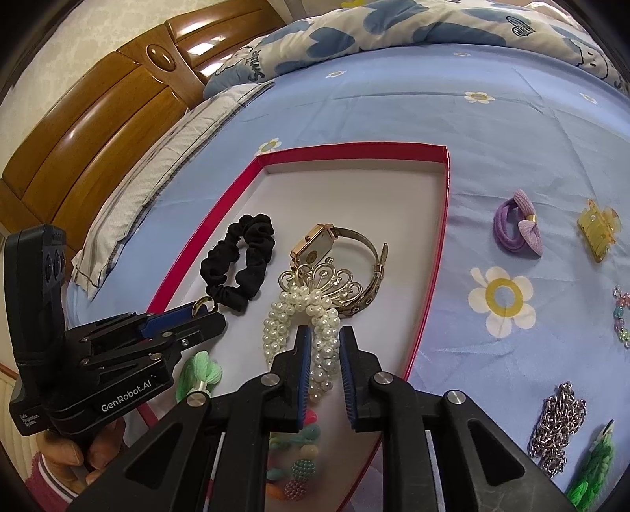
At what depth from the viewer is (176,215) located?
328 mm

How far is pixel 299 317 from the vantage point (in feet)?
0.473

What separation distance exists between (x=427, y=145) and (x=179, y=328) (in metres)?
0.232

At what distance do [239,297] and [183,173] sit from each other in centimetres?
41.7

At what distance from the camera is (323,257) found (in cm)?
17.5

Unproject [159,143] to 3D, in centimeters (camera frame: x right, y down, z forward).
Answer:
(-51.3, -40.6, 57.0)

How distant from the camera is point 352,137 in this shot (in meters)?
0.254

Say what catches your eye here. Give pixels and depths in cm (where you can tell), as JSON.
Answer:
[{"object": "beaded bracelet", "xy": [299, 469]}, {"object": "watch", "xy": [327, 248], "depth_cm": 17.3}]

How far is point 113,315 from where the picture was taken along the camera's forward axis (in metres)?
0.261

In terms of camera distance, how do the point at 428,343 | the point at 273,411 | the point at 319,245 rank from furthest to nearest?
the point at 319,245 → the point at 428,343 → the point at 273,411

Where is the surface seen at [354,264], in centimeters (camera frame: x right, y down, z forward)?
(2.3, -0.4, 16.4)

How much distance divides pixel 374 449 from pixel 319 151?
0.248 metres

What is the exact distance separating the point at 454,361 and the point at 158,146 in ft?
2.636

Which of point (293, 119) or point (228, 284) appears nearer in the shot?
point (228, 284)

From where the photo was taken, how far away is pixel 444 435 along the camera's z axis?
55 millimetres

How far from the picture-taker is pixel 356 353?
94mm

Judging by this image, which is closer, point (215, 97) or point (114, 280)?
point (114, 280)

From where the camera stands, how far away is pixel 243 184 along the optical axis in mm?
255
